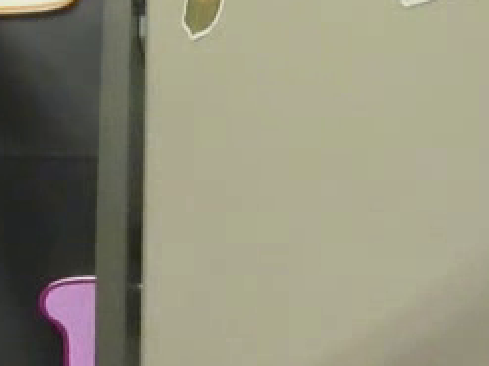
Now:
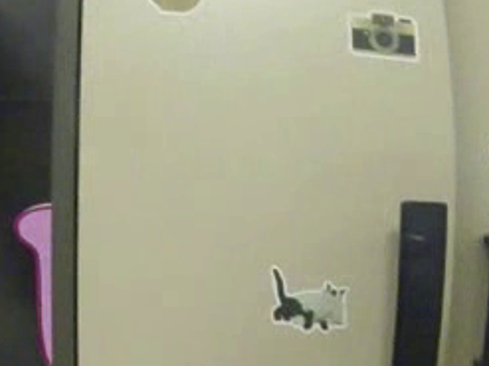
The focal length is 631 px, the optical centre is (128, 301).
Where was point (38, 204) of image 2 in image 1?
[67, 276]
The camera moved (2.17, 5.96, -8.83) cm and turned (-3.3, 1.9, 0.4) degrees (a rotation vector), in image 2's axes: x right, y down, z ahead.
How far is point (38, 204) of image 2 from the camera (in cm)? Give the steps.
Same point in image 1: (67, 276)
Lens distortion: too large to triangulate
Depth by eye ≈ 73.1 cm
